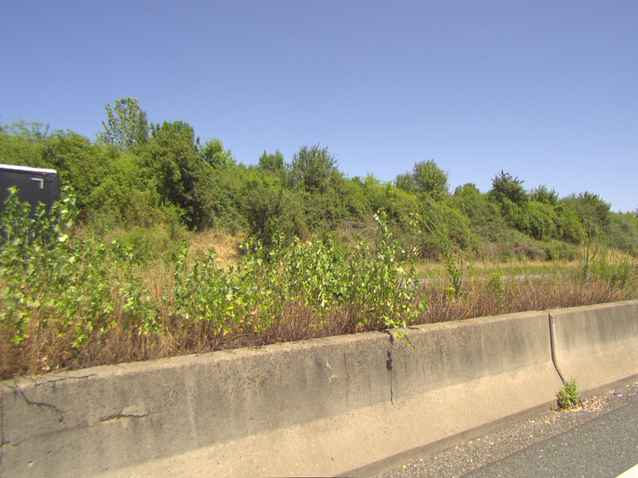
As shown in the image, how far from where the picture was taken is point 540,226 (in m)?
45.6

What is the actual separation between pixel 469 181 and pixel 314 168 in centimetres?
3084

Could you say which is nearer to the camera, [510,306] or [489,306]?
[489,306]

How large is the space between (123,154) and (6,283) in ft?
90.1

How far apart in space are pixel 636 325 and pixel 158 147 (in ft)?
89.5

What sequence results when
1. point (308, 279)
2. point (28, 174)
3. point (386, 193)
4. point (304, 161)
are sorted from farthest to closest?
1. point (386, 193)
2. point (304, 161)
3. point (28, 174)
4. point (308, 279)

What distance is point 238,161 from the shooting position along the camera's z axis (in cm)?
3832

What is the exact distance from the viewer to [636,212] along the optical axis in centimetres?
6935

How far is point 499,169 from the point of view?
48.3 meters

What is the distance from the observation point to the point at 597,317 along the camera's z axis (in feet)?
14.7

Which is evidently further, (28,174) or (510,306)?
(28,174)

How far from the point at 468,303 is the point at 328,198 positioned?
2938cm

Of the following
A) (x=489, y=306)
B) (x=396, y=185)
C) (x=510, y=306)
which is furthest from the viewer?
(x=396, y=185)

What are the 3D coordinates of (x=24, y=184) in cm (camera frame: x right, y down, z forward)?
(-843, -151, 1119)

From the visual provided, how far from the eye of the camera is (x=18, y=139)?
2183cm

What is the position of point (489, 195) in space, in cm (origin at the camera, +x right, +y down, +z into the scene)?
(2031, -493, 4692)

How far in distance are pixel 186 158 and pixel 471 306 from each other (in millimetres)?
25021

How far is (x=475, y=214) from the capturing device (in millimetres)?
41330

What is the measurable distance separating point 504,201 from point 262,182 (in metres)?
31.4

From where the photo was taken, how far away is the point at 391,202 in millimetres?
34536

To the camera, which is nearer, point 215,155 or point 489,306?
point 489,306

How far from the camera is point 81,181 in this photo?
1192 cm

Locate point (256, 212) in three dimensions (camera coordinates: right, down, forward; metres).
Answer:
(-4.00, -1.66, 25.27)
